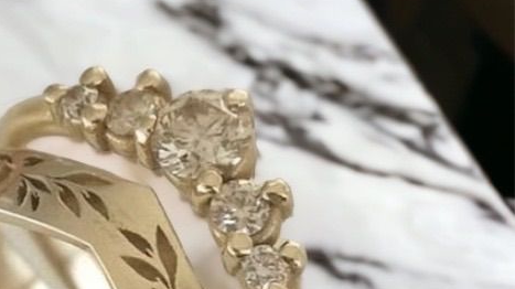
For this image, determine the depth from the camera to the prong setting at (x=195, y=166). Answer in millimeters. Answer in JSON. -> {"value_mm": 57}
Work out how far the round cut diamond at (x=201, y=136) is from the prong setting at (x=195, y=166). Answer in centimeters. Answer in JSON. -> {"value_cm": 0.1}
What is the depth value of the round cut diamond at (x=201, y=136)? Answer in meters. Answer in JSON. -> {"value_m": 0.058}
